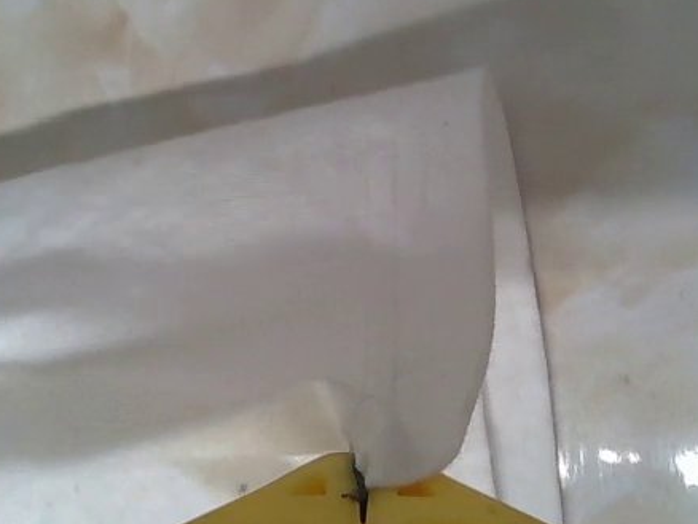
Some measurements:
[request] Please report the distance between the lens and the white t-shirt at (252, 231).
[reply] ~15.0 centimetres.
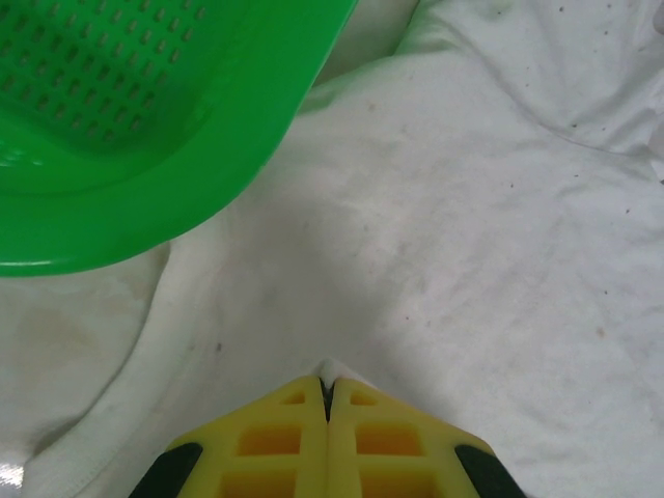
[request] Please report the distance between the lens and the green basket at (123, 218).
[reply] ~9.4 centimetres.
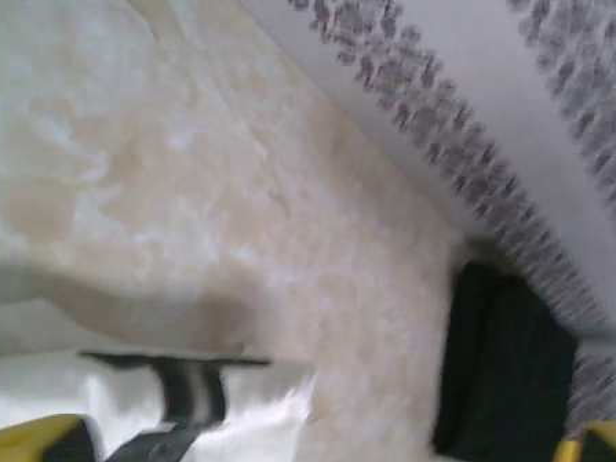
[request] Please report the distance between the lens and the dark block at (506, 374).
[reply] ~59.3 centimetres.
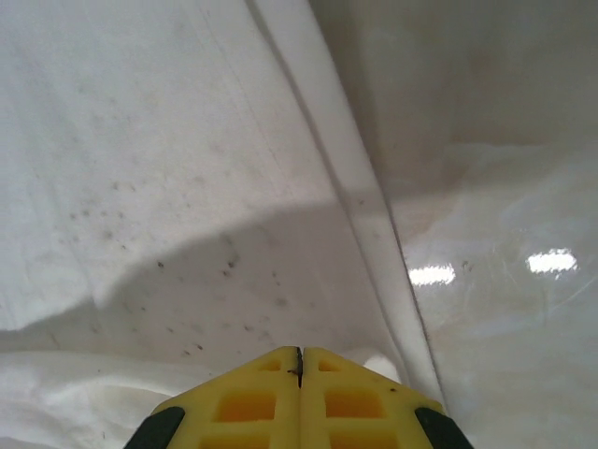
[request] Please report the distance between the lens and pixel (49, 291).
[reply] ~19.8 centimetres.
